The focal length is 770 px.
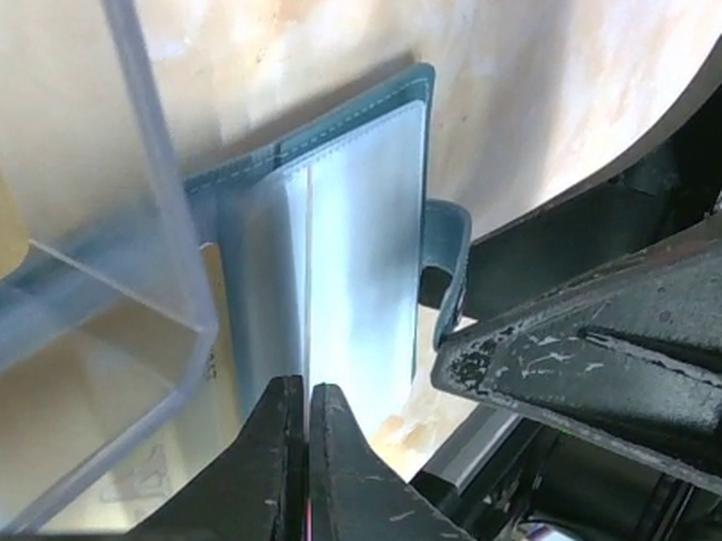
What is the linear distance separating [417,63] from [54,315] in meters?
0.112

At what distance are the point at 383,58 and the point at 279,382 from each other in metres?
0.086

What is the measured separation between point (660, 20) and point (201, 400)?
0.284 metres

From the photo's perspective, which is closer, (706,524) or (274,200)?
(274,200)

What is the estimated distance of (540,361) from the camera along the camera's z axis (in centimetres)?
17.9

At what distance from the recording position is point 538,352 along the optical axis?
0.584 feet

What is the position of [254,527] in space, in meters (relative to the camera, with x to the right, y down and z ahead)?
(-0.011, 0.027, 0.078)

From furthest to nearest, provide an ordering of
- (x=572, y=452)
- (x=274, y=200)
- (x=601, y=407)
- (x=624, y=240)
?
(x=572, y=452) → (x=624, y=240) → (x=601, y=407) → (x=274, y=200)

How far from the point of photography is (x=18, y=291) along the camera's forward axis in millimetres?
115

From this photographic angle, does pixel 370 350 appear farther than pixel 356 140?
Yes

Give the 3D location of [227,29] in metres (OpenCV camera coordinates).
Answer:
(-0.024, -0.044, 0.141)

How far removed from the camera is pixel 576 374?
179 millimetres

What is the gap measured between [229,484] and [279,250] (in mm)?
80

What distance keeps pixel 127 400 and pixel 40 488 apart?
0.070ft

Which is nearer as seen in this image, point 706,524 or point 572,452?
point 706,524

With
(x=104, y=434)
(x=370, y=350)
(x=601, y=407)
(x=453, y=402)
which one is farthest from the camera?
(x=453, y=402)

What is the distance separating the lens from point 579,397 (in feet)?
0.597

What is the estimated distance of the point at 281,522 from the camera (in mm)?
81

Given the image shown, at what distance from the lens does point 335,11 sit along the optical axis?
0.539 ft

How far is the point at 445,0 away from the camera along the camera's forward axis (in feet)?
0.652

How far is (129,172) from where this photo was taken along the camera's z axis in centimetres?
13.3

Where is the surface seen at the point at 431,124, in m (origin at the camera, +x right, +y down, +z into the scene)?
(0.019, -0.040, 0.214)

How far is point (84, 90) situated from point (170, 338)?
49mm
